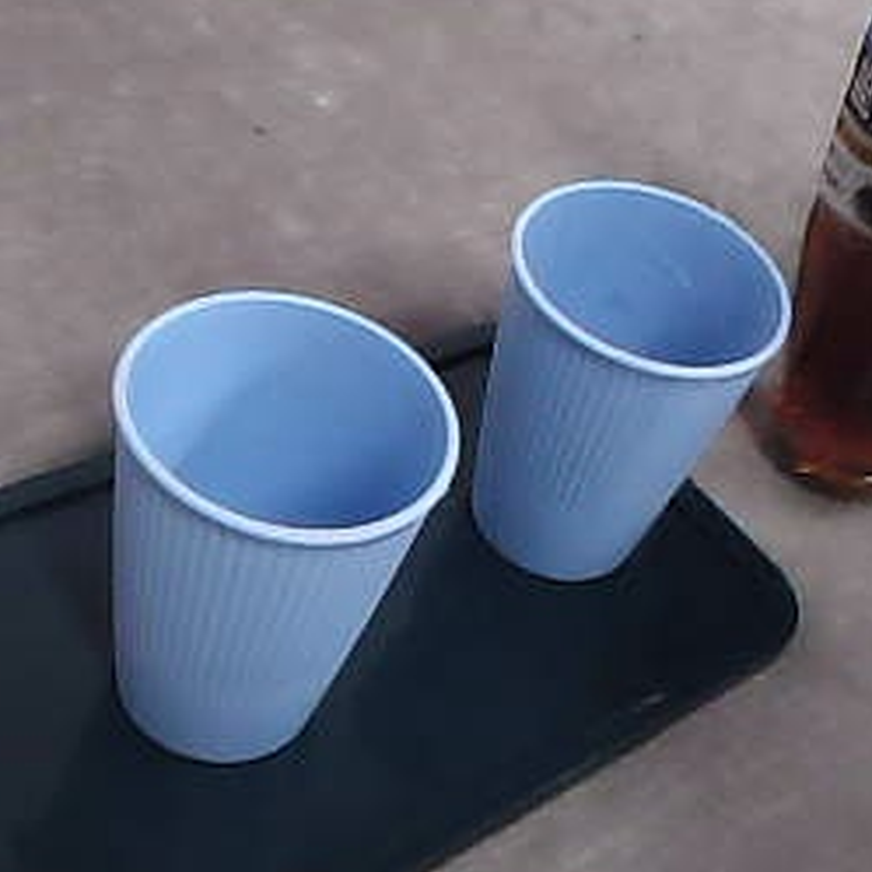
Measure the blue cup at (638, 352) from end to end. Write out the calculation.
Physical size ≈ 12.2 cm
Edge pixels: (602, 572), (665, 189)
Size in pixels = √((665 - 602)² + (572 - 189)²) = 388 px
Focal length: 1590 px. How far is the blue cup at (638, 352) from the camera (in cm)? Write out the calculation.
Distance from the camera = focal length · physical size / size in pixels = 1590 · 12.2 / 388 = 50.0 cm
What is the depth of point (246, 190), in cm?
61.6
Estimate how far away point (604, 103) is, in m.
0.731
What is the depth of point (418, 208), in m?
0.638
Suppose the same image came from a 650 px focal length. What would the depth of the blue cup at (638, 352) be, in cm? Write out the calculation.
Distance from the camera = focal length · physical size / size in pixels = 650 · 12.2 / 388 = 20.4 cm
